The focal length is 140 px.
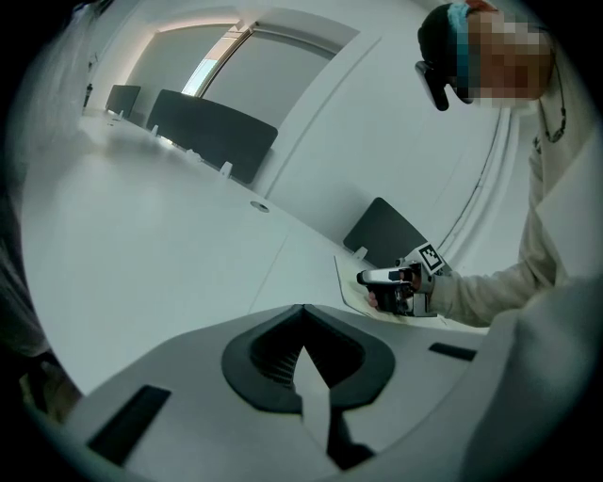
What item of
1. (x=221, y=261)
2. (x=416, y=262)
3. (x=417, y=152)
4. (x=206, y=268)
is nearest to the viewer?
(x=206, y=268)

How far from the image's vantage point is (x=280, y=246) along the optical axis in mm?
333

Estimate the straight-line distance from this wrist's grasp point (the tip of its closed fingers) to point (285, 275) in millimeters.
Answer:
153

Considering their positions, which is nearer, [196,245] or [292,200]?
[196,245]

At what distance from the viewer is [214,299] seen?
14.7 cm

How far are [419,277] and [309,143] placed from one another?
0.606 meters

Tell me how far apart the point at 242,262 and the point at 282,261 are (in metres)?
0.088

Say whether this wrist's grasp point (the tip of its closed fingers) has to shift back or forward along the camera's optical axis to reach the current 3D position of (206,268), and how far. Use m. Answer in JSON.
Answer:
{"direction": "forward", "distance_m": 0.062}

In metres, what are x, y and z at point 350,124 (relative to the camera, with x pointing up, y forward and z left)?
(0.485, 0.497, -0.210)

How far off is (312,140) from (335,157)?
12.4cm

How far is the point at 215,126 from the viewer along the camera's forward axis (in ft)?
1.409

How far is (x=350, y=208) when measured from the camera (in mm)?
631

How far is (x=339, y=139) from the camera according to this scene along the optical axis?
0.526m

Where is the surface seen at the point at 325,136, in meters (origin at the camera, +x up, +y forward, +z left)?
(0.431, 0.523, -0.099)

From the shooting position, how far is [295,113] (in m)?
0.469

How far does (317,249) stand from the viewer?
440 mm

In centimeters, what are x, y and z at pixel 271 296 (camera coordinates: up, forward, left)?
(-8.9, 20.3, 4.6)

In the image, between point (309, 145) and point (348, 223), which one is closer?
point (309, 145)

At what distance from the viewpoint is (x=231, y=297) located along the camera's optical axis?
0.163 m

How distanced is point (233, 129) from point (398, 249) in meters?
0.843

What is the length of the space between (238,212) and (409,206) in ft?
2.486

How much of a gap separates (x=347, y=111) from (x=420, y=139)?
15.23 inches

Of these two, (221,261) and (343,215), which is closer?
(221,261)

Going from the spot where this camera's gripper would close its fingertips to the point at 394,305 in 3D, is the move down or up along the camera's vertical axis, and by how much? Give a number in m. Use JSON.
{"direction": "down", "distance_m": 0.100}

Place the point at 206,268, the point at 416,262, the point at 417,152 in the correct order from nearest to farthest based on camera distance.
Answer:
the point at 206,268 < the point at 416,262 < the point at 417,152

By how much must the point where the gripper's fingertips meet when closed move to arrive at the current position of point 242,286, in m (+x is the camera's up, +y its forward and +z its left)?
(-0.017, 0.078, 0.093)

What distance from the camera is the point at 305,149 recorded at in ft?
1.798
